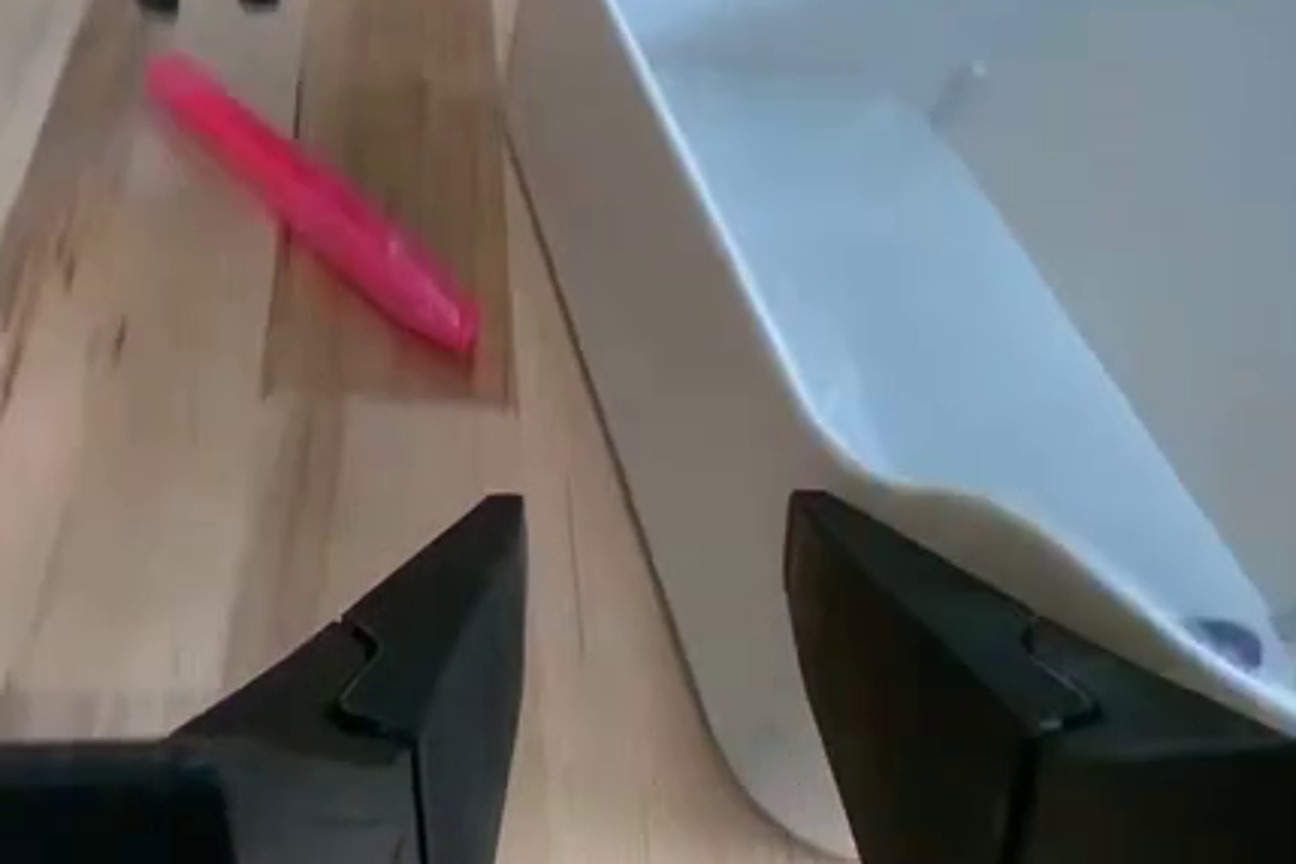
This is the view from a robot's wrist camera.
In reality, the pink marker at (330,222) is 0.014 metres wide.
